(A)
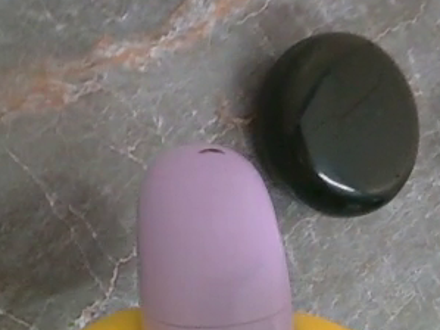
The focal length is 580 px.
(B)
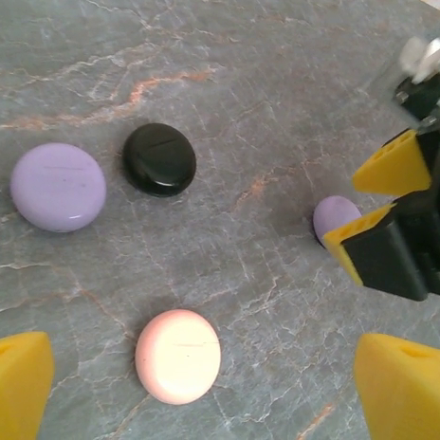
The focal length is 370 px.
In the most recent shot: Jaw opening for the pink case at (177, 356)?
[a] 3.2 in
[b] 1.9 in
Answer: b
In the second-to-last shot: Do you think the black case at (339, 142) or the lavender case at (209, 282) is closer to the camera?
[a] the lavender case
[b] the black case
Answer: a
